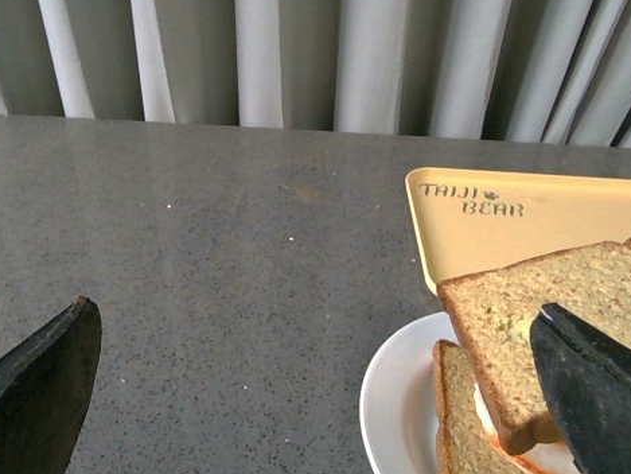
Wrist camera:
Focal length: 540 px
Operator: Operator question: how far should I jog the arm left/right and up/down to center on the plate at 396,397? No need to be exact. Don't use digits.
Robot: Three inches to the right, then eight inches down
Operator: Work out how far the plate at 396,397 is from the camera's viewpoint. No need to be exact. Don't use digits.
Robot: Thirteen inches
